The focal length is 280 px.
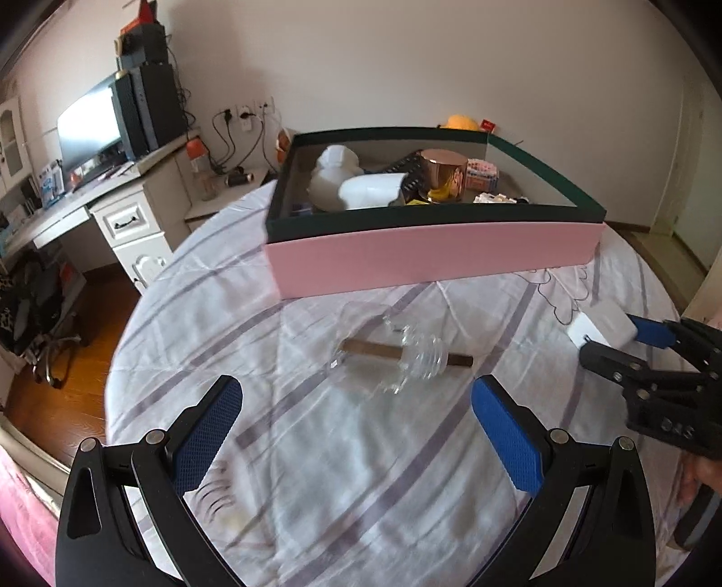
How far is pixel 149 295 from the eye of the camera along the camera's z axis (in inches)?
7.64

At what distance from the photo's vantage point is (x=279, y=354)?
0.151 metres

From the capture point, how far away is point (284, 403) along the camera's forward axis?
5.12 inches

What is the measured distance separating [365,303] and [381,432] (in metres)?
0.083

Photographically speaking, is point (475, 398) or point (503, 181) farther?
point (503, 181)

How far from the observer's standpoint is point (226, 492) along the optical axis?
0.094 m

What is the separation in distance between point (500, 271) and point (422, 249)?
72mm

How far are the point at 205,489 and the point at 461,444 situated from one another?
12.3cm

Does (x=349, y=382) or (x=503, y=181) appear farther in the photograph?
(x=503, y=181)

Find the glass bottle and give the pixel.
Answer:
(389, 352)

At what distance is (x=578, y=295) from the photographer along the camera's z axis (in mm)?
169

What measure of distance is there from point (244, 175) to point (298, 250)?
3.490ft

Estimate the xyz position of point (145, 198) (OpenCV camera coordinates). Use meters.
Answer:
(-0.665, -0.313, 0.661)

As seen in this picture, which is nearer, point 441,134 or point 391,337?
point 391,337

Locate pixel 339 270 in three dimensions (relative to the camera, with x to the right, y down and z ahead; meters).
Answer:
(-0.009, -0.016, 0.173)

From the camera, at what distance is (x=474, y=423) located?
0.382ft

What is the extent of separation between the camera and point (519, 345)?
0.146 meters

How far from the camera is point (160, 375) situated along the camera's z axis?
0.451ft
